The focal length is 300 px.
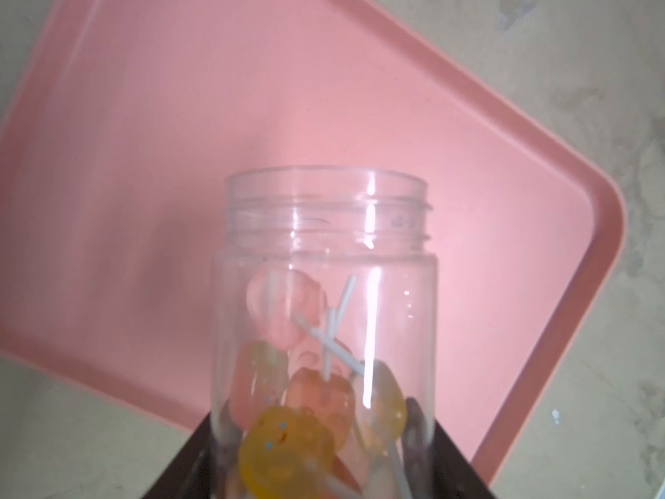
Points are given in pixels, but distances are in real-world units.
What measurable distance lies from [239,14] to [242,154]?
6.2 centimetres

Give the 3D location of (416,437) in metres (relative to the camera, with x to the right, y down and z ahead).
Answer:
(0.018, 0.039, 0.067)

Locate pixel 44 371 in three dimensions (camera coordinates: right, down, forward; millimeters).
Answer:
(-141, 56, 141)

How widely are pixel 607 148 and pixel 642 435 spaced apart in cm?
18.3

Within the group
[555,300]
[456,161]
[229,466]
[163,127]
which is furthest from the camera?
[555,300]

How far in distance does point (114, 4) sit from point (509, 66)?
20.1 centimetres

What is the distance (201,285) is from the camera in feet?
0.500

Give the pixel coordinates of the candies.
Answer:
[285, 458]

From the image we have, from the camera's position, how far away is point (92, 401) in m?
0.155

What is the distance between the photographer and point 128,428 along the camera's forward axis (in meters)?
0.159

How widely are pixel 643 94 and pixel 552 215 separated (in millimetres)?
87

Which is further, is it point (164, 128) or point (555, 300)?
point (555, 300)

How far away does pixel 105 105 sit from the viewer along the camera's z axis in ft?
0.445

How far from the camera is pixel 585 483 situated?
0.209 meters

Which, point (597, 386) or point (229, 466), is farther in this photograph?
point (597, 386)

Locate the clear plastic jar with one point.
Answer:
(327,263)

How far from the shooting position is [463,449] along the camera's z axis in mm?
189

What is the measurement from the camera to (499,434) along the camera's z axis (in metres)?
0.186

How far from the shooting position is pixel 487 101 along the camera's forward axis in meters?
0.160
